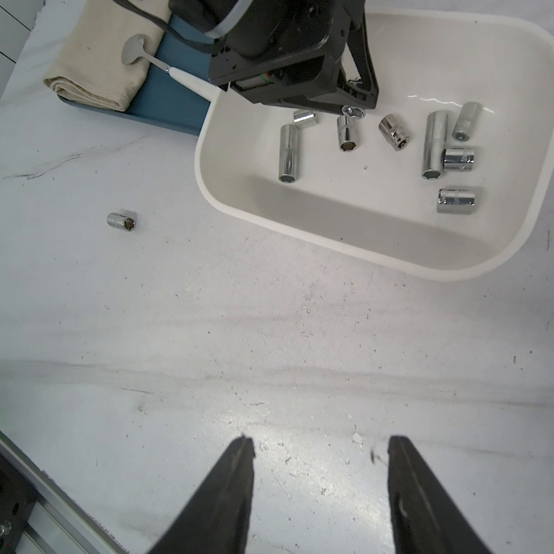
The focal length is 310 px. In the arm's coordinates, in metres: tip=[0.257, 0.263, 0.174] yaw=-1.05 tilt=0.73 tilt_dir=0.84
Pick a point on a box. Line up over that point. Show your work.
Box: pixel (417, 268)
Spot straight below the gripper: (377, 391)
Error right in the picture ≈ 0.032 m
Error up in the picture ≈ 0.075 m
Picture right, in the arm's axes = (cos(yaw), sin(yaw)) = (cos(-1.05), sin(-1.05)) = (0.498, -0.867)
Picture up, in the arm's axes = (-sin(yaw), cos(yaw)) = (0.867, 0.498)
Move = error right × picture right + error up × picture up = 0.032 × (0.498, -0.867) + 0.075 × (0.867, 0.498) = (0.081, 0.010) m
Target = tip + move = (0.257, 0.263) + (0.081, 0.010) = (0.338, 0.273) m
Length of the move = √(0.081² + 0.010²) = 0.082 m
Lined up before the move (within 0.02 m)? 0.082 ≥ 0.02, so no
